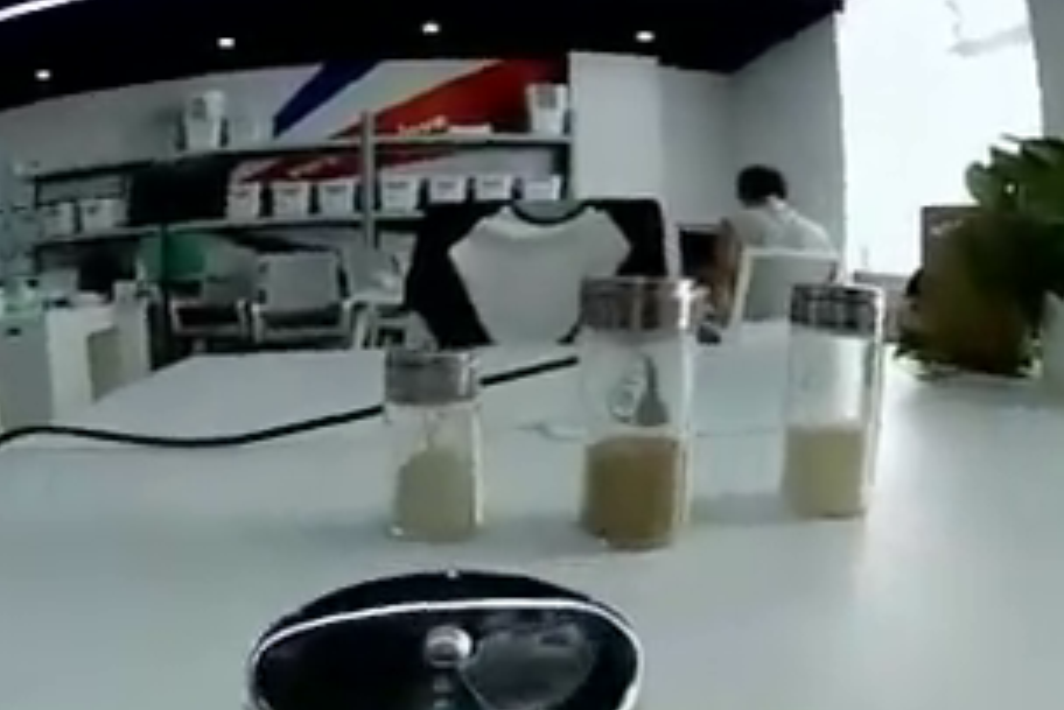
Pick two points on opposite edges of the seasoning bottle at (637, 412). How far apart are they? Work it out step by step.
Actual span ≈ 5.1 cm
Edge pixels: (581, 409), (692, 416)
Span in the image = √((692 - 581)² + (416 - 409)²) = 111 px
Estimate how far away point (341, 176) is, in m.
4.911
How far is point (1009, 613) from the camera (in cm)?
23.2
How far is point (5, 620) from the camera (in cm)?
24.9
